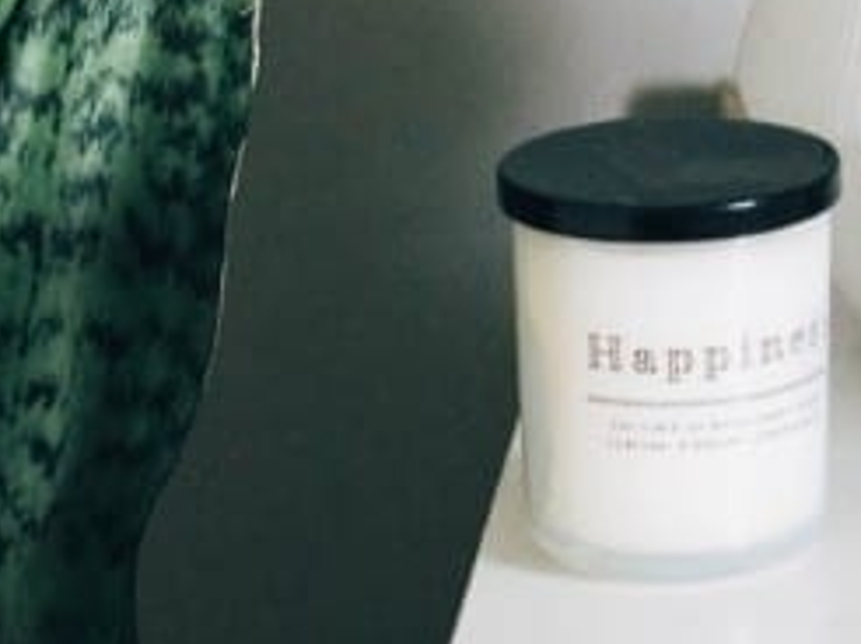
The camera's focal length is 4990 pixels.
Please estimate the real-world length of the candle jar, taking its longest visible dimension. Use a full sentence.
Tip to tip, the candle jar measures about 10.3 centimeters.
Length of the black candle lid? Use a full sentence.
The longest measurement of the black candle lid is around 7.7 centimeters.
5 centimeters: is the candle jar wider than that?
Yes
